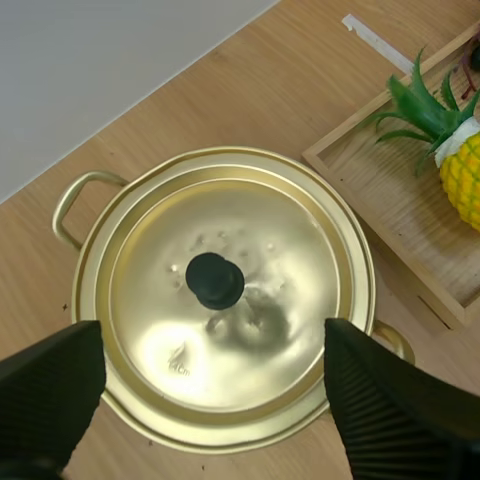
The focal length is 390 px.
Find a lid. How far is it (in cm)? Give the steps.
Position in the image: (229, 350)
Edges: (175, 157), (279, 440)
Size in the image = √((279 − 175)² + (440 − 157)²) = 302 px
True size ≈ 16.9 cm
Distance = focal length × true size / size in the image = 390 × 16.9 / 302 = 21.8 cm
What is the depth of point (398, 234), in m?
0.28
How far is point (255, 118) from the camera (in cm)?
33.3
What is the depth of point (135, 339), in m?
0.22
